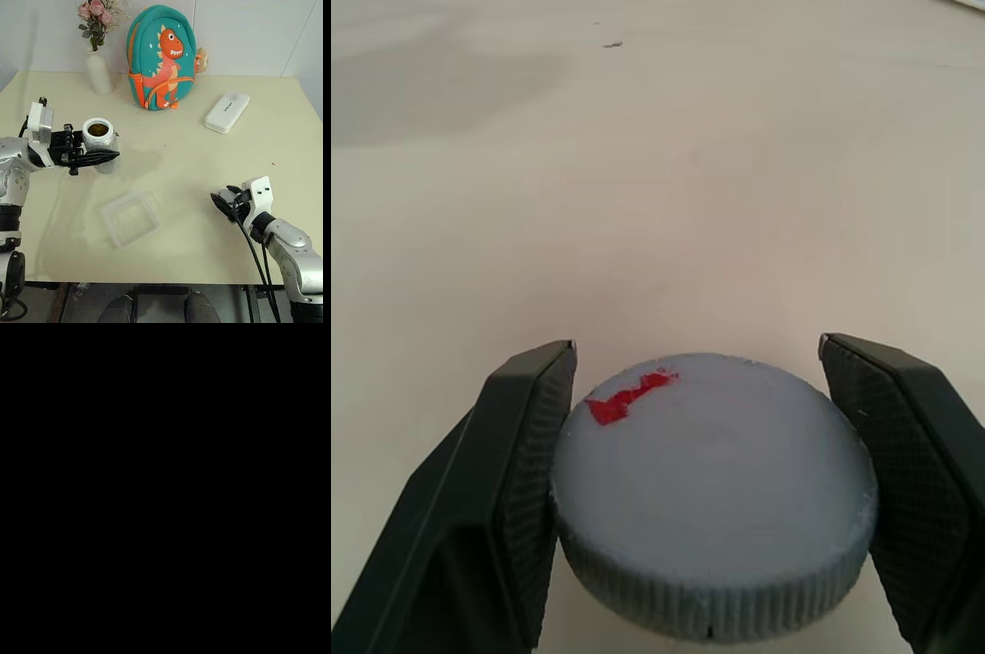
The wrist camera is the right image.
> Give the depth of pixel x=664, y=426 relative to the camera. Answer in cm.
The depth is 8.0 cm.
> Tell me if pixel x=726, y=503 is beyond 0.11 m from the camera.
Nope.
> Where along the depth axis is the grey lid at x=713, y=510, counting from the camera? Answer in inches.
It's roughly 2.7 in from the lens.
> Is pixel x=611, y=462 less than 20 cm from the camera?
Yep.
